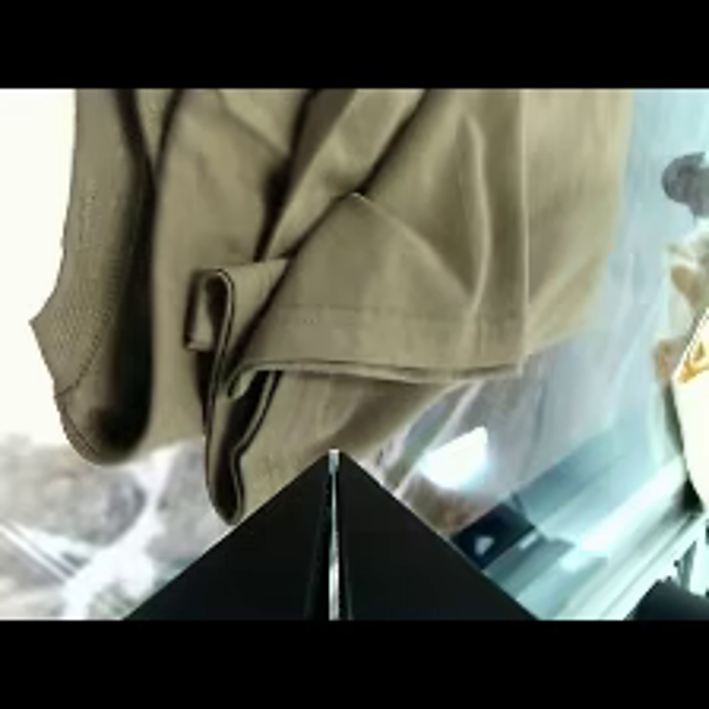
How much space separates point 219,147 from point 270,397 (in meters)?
0.102

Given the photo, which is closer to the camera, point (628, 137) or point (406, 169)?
point (406, 169)

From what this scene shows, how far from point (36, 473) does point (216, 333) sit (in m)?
0.079

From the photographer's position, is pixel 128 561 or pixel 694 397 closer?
pixel 128 561

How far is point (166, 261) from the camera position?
10.33 inches

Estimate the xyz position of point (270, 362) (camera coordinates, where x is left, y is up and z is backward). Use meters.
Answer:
(0.023, 0.002, -0.295)

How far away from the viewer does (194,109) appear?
25.5 cm

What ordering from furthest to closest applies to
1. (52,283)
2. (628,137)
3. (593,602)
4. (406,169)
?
(593,602)
(628,137)
(406,169)
(52,283)

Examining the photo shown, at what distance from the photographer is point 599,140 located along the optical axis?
446 mm

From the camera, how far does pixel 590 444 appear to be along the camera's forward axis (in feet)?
1.977

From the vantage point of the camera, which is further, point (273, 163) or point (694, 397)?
point (694, 397)

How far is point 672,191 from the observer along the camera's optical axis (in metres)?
0.580

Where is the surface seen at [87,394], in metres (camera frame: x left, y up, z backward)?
(0.083, -0.009, -0.258)

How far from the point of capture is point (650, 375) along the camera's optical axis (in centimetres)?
65.6

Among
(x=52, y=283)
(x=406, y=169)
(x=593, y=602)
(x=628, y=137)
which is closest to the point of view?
(x=52, y=283)

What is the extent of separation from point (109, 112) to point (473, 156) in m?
0.181

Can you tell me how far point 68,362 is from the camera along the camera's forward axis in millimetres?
251

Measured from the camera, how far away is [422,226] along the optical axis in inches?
13.67

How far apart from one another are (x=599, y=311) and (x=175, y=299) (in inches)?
14.77

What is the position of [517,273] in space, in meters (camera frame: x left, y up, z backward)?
(-0.099, 0.049, -0.403)

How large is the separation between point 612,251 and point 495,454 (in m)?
0.171

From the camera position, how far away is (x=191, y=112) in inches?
10.04

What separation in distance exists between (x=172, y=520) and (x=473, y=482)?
233mm
